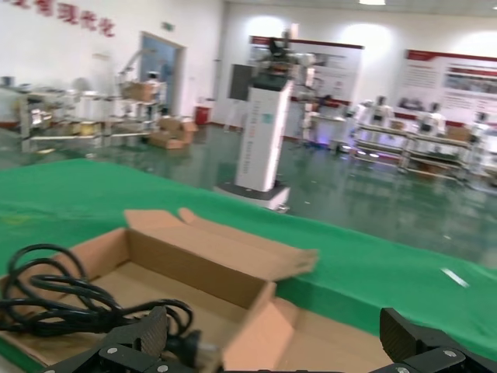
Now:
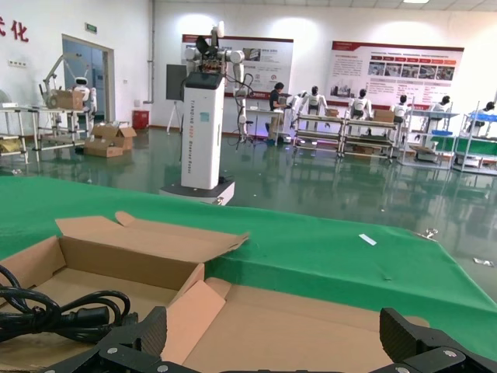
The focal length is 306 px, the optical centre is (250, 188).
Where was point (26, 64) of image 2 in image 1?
[108, 57]
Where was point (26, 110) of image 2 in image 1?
[102, 99]
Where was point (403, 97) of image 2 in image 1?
[482, 115]
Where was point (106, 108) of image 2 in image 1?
[171, 102]
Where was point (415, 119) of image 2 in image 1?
[494, 140]
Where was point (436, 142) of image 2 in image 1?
out of view
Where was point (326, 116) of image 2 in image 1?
[391, 128]
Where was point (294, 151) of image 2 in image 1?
[351, 162]
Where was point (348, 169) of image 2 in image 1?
[408, 186]
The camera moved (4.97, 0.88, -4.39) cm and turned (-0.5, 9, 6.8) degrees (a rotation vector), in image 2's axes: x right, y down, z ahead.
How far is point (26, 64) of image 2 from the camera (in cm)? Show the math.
Match in image 1: (108, 57)
Lens distortion: small
With the camera's turn undone = (108, 57) rotated by (0.5, -9, -6.8) degrees = (27, 63)
Disparity in x = 27 - 26 = 1 px, too small to triangulate
Depth by eye ≈ 475.4 cm
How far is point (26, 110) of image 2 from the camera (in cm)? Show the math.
Match in image 1: (102, 99)
Lens distortion: small
With the camera's turn undone = (102, 99) rotated by (0.5, -9, -6.8) degrees = (26, 110)
Disparity in x = 26 - 26 = 0 px, too small to triangulate
Depth by eye ≈ 430.7 cm
